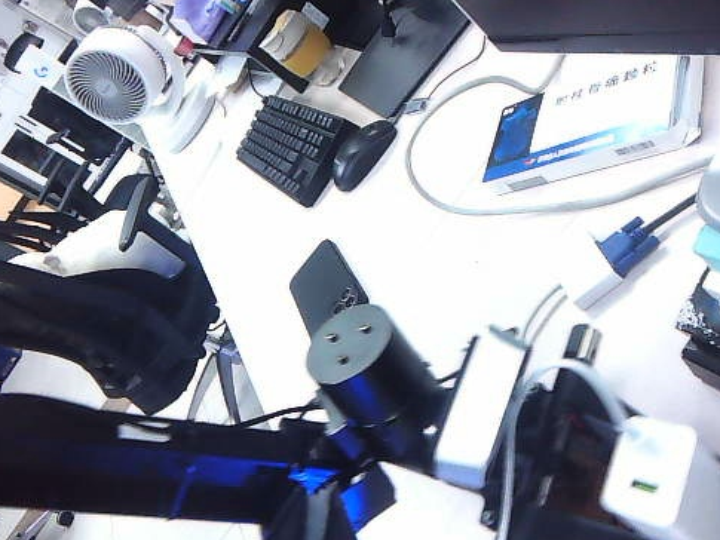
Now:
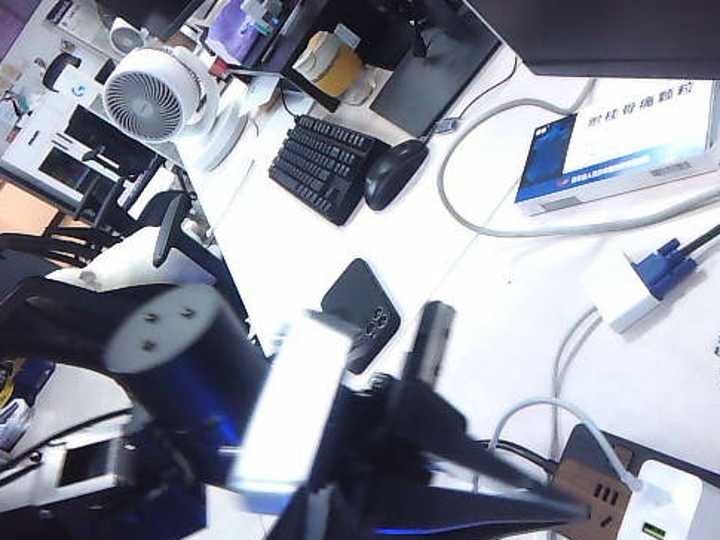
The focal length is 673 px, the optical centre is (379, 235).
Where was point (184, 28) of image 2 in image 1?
[150, 8]
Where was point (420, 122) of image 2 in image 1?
[389, 102]
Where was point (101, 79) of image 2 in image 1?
[64, 59]
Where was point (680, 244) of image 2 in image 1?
[644, 221]
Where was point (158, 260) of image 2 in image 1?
[124, 244]
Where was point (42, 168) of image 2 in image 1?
[5, 151]
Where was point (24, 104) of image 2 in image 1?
out of view
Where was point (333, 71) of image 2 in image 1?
[301, 51]
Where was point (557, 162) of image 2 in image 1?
[524, 142]
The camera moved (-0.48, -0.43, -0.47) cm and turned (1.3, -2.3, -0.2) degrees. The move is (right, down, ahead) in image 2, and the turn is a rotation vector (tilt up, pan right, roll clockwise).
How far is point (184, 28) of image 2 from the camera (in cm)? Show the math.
Same point in image 1: (150, 8)
Lens distortion: small
Without the rotation = (150, 8) rotated by (-1.3, 2.3, 0.2) degrees = (182, 27)
Parallax in x = 182 - 184 = -2 px, too small to triangulate
Depth ≈ 169.8 cm
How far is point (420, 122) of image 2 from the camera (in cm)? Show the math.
Same point in image 1: (389, 102)
Lens distortion: small
Without the rotation = (389, 102) rotated by (-1.3, 2.3, 0.2) degrees = (416, 118)
Parallax in x = 416 - 420 = -4 px, too small to triangulate
Depth ≈ 92.3 cm
